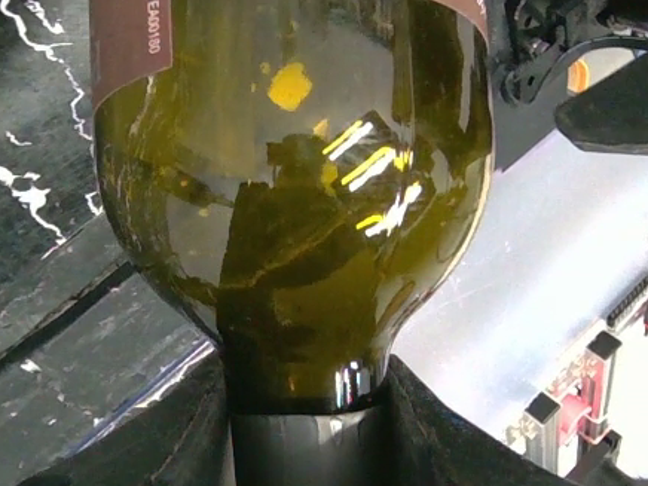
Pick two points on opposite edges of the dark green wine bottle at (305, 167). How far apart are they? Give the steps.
True size ~ 6.5 cm
Edges: (98, 167), (491, 167)
Apparent size = 491 - 98 = 393 px
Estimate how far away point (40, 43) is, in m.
0.207
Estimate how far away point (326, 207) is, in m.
0.094
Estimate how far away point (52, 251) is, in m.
0.258
